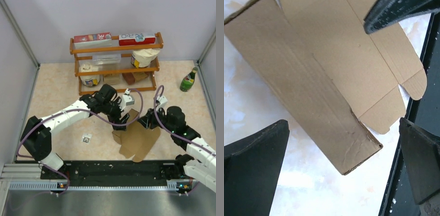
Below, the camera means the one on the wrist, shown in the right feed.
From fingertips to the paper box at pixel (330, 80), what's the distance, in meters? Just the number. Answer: 0.046
